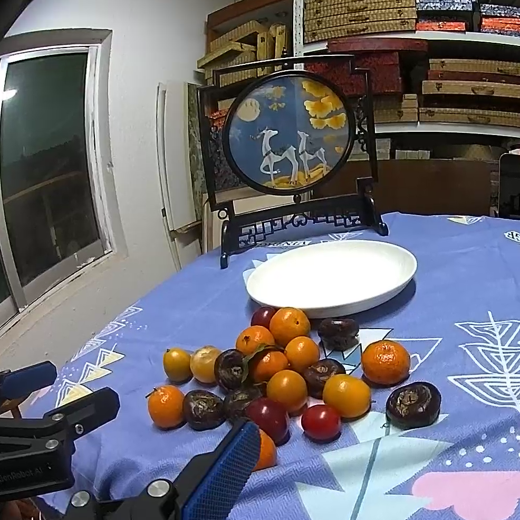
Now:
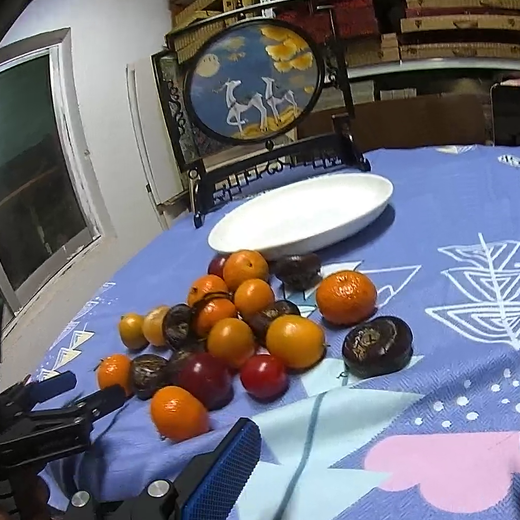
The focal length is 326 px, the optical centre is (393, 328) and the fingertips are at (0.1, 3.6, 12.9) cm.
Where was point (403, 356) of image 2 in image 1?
[434, 414]
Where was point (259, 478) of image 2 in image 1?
[327, 501]
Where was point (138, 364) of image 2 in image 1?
[195, 399]
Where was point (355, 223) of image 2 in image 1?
[386, 295]
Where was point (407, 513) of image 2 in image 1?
out of view
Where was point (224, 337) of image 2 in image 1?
[283, 386]
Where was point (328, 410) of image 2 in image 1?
[381, 452]
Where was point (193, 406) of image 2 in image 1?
[268, 443]
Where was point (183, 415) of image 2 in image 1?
[261, 450]
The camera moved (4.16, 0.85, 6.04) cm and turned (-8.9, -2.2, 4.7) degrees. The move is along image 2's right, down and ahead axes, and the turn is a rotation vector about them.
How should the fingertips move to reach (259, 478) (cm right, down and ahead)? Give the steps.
Match in image 1: (327, 501)
Lens distortion: too large to triangulate
Estimated depth ≈ 14.3 cm
Right of the camera ≈ -6.8 cm
Down from the camera ≈ 7.6 cm
Offset = (right, down, depth) - fingertips = (-6.8, 7.6, 14.3) - (0.1, 3.6, 12.9) = (-6.9, 4.0, 1.4) cm
Would the fingertips close on that exact spot? no
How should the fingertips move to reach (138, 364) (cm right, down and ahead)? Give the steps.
Match in image 1: (195, 399)
Lens distortion: too large to triangulate
Estimated depth ≈ 20.2 cm
Right of the camera ≈ -20.6 cm
Down from the camera ≈ 2.9 cm
Offset = (right, down, depth) - fingertips = (-20.6, 2.9, 20.2) - (0.1, 3.6, 12.9) = (-20.7, -0.7, 7.3) cm
Would the fingertips close on that exact spot? no
